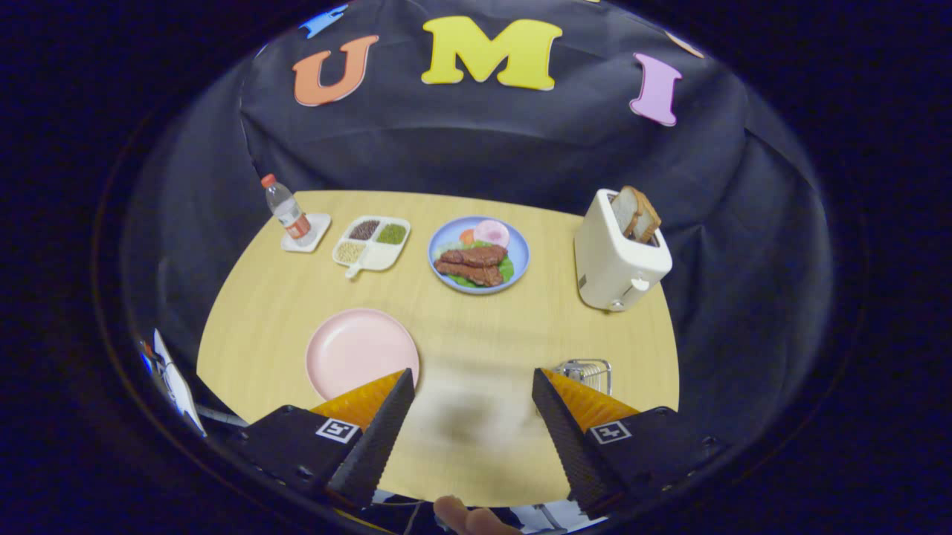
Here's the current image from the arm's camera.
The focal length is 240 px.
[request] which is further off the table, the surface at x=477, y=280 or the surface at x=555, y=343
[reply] the surface at x=477, y=280
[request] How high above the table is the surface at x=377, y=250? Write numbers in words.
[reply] two centimetres
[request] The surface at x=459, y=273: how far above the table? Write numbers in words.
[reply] three centimetres
